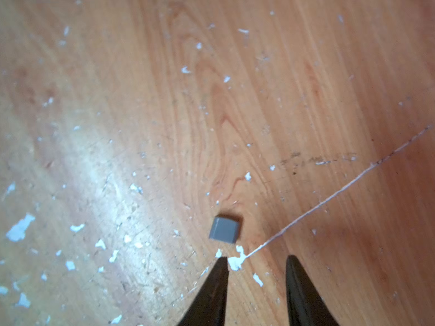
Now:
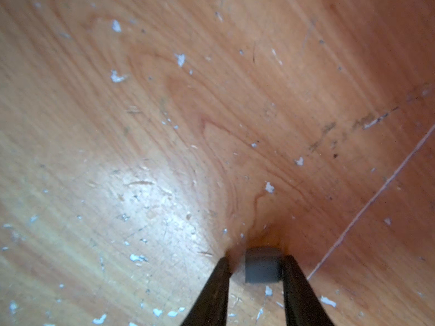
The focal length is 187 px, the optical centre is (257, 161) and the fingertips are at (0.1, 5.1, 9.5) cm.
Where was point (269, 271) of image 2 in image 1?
[227, 237]
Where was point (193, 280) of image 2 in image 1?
[167, 223]
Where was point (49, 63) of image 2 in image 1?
[149, 44]
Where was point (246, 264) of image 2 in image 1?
[213, 225]
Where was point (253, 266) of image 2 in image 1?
[217, 229]
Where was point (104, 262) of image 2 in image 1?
[109, 181]
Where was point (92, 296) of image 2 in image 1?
[83, 204]
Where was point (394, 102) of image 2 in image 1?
[335, 156]
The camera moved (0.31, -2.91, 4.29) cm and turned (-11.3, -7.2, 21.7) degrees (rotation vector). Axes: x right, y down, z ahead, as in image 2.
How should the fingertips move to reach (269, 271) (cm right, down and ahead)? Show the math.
Same point in image 1: (227, 237)
Lens distortion: small
Corrected for the turn = (227, 237) rotated by (11.3, 7.2, -21.7) degrees = (273, 198)
Shift in y = 198 - 271 = -73 px
Pixels from centre = 198 - 161 = 37 px
Depth = (focal length × move down - pixels from centre × move ahead) / shift = (187 × (-2.91) - 37 × 4.29) / (-73) = (-544.17 - 158.73) / (-73) = -702.9 / (-73) = 9.6 cm
Right of the camera ≈ 0.6 cm
Down from the camera ≈ 5.3 cm
Offset = (right, down, depth) - fingertips = (0.6, 5.3, 9.6) - (0.1, 5.1, 9.5) = (0.5, 0.2, 0.1) cm
Between the fingers? yes
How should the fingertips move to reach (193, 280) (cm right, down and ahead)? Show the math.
Same point in image 1: (167, 223)
Lens distortion: small
Corrected for the turn = (167, 223) rotated by (11.3, 7.2, -21.7) degrees = (218, 205)
Shift in y = 205 - 280 = -75 px
Pixels from centre = 205 - 161 = 44 px
Depth = (focal length × move down - pixels from centre × move ahead) / shift = (187 × (-2.91) - 44 × 4.29) / (-75) = (-544.17 - 188.76) / (-75) = -732.93 / (-75) = 9.8 cm
Right of the camera ≈ -3.4 cm
Down from the camera ≈ 5.8 cm
Offset = (right, down, depth) - fingertips = (-3.4, 5.8, 9.8) - (0.1, 5.1, 9.5) = (-3.5, 0.7, 0.3) cm
Between the fingers? maybe
